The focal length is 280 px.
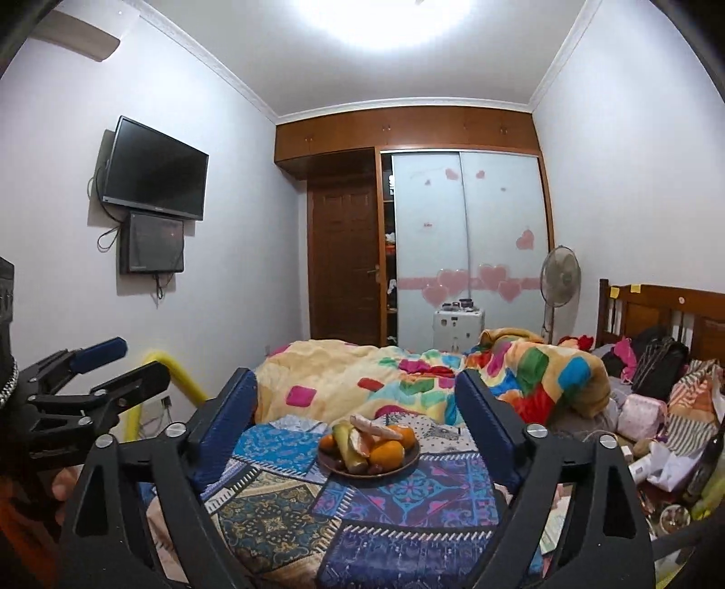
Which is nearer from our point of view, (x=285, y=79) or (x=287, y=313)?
(x=285, y=79)

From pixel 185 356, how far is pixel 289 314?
1516 mm

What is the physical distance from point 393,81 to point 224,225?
1798 mm

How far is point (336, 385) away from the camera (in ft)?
2.887

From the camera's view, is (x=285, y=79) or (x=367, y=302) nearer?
(x=285, y=79)

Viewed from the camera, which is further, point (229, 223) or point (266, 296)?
point (266, 296)

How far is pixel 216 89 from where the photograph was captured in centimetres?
142.4

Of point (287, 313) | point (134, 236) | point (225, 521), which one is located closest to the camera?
point (225, 521)

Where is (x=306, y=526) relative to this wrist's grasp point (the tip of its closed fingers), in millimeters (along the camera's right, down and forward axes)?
(-65, 271, 157)

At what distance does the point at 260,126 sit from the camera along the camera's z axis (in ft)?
6.931

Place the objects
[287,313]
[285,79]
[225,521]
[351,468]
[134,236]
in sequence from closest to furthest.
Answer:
[225,521], [351,468], [134,236], [285,79], [287,313]

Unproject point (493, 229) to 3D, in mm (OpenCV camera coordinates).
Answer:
(1151, -592, 2071)

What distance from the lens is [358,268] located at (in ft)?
9.692

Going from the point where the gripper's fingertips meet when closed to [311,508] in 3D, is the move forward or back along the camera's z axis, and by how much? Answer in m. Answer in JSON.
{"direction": "forward", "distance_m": 0.199}

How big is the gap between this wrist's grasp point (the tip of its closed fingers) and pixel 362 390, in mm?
766

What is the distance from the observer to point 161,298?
4.078 ft

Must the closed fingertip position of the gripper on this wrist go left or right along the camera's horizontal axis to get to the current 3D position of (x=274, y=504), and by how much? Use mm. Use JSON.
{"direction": "left", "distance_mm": 122}

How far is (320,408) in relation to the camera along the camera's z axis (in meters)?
0.782

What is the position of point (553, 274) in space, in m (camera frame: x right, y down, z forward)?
(1.322, -0.174, 1.520)

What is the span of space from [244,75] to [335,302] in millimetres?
2434

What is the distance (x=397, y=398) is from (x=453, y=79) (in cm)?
238.9

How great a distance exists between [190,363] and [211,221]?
924 mm

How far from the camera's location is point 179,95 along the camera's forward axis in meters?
1.113

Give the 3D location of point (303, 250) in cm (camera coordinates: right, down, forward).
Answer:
(-57.2, -55.8, 308.5)

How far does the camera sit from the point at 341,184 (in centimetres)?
293.0

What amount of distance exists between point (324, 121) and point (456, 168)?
1.311 metres

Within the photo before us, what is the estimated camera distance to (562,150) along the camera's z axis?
4.865 feet
